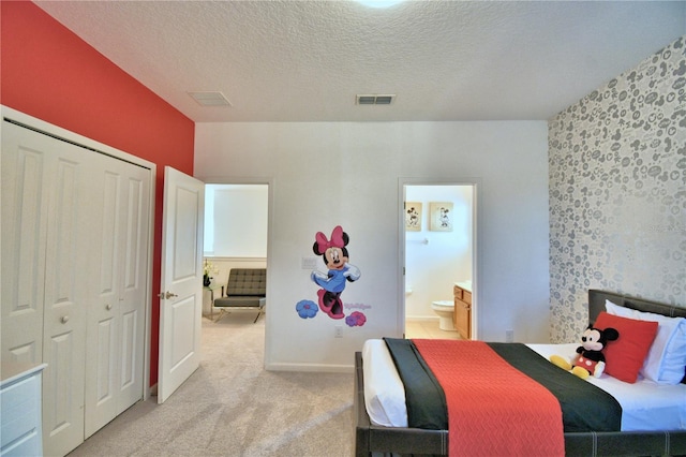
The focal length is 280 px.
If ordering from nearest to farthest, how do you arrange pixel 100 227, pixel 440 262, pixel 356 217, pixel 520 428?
pixel 520 428 → pixel 100 227 → pixel 356 217 → pixel 440 262

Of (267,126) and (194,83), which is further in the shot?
(267,126)

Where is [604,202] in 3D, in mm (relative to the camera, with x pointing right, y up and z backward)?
(2151, 216, -2275)

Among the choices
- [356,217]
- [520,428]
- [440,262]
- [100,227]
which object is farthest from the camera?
[440,262]

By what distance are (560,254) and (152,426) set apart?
3.81 metres

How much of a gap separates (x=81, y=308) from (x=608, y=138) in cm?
408

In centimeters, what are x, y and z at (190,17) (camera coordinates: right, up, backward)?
(-88, 121, -159)

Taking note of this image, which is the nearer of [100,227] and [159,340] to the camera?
[100,227]

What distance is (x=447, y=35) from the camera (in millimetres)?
1718

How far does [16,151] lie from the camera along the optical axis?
144 centimetres

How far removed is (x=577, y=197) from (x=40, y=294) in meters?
4.05

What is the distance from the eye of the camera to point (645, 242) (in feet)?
6.43

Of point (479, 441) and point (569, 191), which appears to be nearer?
point (479, 441)

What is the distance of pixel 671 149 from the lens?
1.80 meters

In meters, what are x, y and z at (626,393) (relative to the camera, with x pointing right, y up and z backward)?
(1.52, -0.88, -1.48)

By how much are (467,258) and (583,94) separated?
277 cm

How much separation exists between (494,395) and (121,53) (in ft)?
10.3

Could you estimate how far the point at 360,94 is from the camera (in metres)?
2.43

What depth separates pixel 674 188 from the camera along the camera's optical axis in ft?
5.86

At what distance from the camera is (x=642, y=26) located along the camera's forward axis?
1.64m

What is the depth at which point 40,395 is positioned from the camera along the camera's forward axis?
117cm

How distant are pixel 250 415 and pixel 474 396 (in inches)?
66.7

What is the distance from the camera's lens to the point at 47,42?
1.61m
